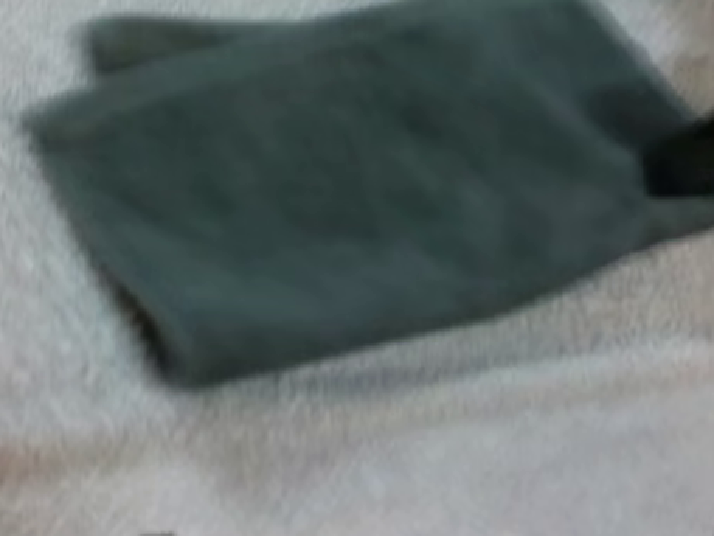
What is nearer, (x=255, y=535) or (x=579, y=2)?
(x=255, y=535)

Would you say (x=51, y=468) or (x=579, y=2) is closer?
(x=51, y=468)

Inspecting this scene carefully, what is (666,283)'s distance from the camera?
1.466ft

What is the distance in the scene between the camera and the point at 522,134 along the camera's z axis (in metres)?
0.418

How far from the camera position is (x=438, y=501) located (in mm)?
367

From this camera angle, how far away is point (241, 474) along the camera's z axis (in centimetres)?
33.7

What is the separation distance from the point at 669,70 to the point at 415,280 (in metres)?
0.204

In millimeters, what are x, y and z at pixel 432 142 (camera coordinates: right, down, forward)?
(32, -54, 402)

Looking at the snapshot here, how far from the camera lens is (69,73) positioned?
345 mm

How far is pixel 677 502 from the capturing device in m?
0.417

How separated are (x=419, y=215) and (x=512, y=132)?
0.207ft

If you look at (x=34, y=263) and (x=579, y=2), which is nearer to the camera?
(x=34, y=263)

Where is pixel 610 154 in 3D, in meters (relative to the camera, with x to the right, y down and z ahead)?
(0.119, -0.053, 0.437)

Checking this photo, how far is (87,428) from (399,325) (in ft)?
0.404

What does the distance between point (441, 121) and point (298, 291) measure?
0.340 feet

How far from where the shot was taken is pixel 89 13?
13.95 inches

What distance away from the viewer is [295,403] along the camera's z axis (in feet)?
1.154

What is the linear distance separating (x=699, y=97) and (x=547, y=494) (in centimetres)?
23.3

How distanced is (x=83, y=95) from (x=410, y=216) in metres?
0.134

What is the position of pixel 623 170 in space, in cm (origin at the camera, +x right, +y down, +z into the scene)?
(12.5, -4.6, 43.7)

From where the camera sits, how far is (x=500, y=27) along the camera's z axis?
42.9 cm
